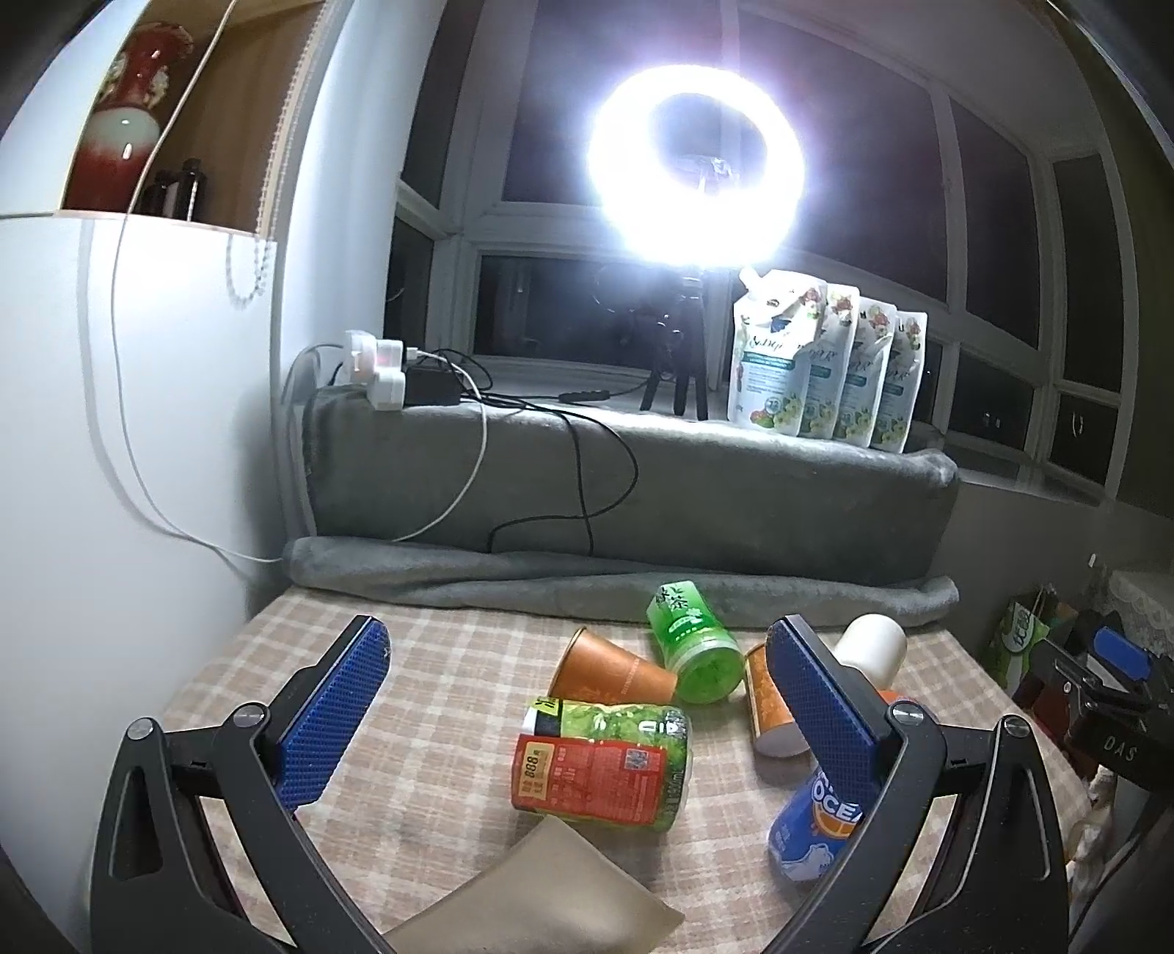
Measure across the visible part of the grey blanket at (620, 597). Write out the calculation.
Real span ≈ 6.5 cm
Endpoints: (619, 621), (623, 560)
Span in pixels = √((623 - 619)² + (621 - 560)²) = 61 px
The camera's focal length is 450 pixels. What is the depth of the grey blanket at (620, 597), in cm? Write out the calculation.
Distance = focal length · real span / span in pixels = 450 · 6.5 / 61 = 48.0 cm
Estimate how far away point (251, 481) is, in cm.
41.9
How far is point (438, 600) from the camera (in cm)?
43.7
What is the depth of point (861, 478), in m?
0.451
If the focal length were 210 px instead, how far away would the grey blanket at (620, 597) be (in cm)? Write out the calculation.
Distance = focal length · real span / span in pixels = 210 · 6.5 / 61 = 22.4 cm
